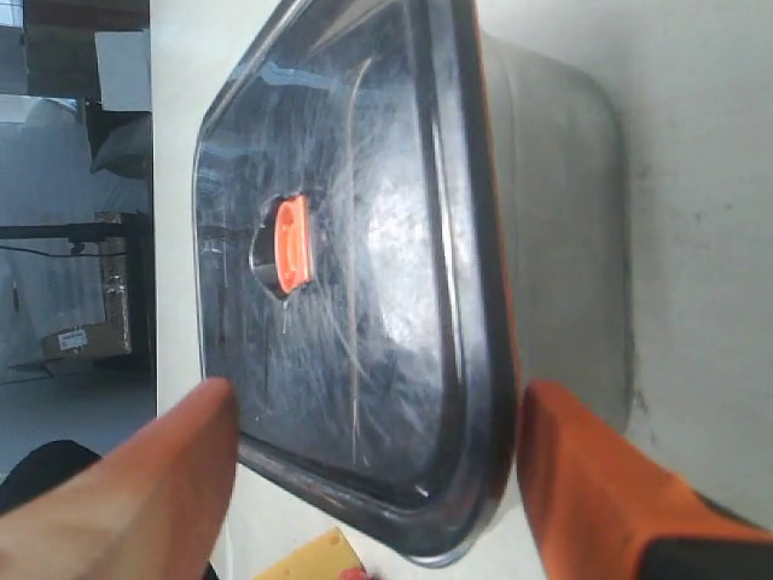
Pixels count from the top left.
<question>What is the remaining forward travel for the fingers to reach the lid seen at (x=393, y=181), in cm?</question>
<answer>Roughly 2.4 cm.</answer>
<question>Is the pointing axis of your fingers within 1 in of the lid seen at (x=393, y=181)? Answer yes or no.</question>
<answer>No.</answer>
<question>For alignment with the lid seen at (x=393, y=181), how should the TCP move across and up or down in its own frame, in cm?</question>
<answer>Right 0.3 cm; up 4.4 cm.</answer>
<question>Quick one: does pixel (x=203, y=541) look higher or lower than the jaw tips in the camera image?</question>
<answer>Lower.</answer>
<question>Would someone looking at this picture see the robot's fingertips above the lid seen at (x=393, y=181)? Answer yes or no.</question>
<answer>No.</answer>
